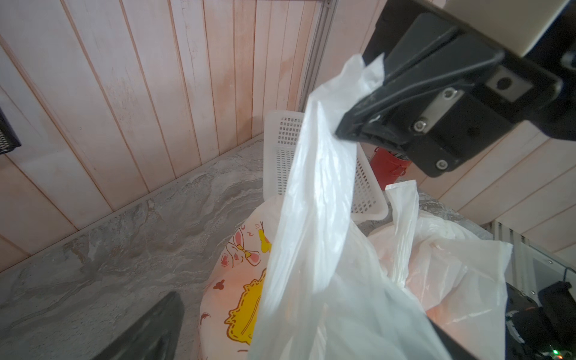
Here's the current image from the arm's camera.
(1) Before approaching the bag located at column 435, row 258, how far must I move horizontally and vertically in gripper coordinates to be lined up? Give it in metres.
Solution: 0.261 m to the right and 0.173 m down
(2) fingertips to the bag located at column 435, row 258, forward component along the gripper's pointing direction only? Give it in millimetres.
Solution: 191 mm
